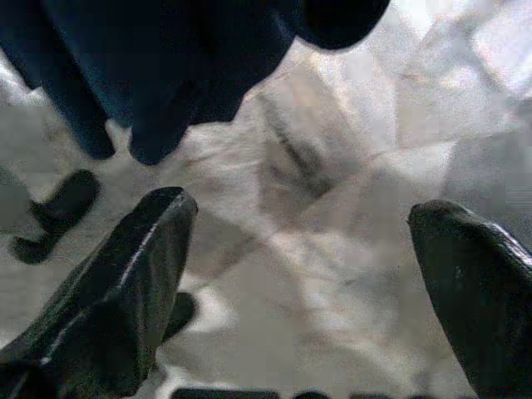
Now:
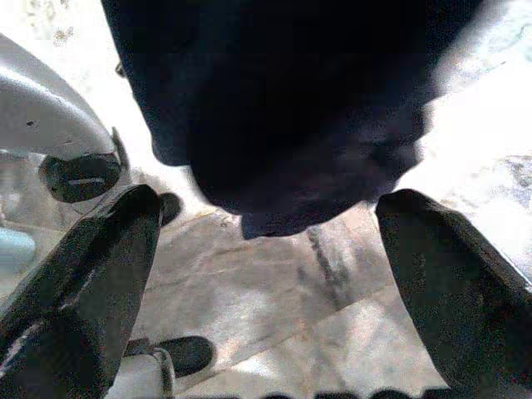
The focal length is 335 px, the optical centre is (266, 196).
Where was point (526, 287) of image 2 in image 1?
on the gripper
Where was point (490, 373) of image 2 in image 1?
on the gripper
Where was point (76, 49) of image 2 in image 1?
out of view
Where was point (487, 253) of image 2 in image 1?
on the gripper
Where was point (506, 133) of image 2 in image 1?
out of view
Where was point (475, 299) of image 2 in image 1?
on the gripper
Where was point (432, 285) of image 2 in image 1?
on the gripper
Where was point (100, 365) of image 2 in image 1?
on the gripper
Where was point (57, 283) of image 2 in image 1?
on the gripper
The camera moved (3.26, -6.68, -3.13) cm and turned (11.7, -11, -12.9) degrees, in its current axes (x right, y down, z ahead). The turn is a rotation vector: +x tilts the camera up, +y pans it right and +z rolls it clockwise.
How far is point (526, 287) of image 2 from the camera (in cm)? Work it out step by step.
Match in image 1: it moves with the camera, so can't triangulate
Estimated depth ≈ 5.9 cm
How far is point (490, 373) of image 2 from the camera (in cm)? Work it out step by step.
Match in image 1: it moves with the camera, so can't triangulate
Estimated depth ≈ 6.2 cm
